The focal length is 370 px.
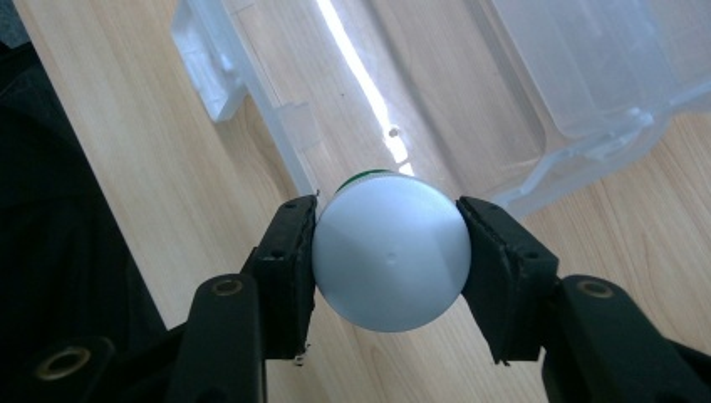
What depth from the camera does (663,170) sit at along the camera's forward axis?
286 millimetres

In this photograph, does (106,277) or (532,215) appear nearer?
(532,215)

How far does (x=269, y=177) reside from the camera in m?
0.279

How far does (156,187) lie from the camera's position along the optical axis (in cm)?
27.8

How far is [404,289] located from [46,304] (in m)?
0.345

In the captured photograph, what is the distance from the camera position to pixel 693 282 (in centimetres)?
28.1

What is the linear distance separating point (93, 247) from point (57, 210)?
0.043m

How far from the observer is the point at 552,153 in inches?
11.19

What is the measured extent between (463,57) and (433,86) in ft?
0.111

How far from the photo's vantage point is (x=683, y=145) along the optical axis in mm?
287

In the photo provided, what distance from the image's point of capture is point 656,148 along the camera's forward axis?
0.940ft

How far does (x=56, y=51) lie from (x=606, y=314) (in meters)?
0.377

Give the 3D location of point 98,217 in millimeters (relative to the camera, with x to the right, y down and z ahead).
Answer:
(-239, 15, 336)

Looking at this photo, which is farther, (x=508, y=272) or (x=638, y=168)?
(x=638, y=168)

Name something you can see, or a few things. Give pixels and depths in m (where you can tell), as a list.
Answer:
- box wall (277, 136)
- white cap (389, 252): 0.086 m

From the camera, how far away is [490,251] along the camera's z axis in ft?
0.262

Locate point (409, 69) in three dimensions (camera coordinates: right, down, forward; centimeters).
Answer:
(4.3, -10.3, 28.5)

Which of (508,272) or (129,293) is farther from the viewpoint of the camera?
(129,293)
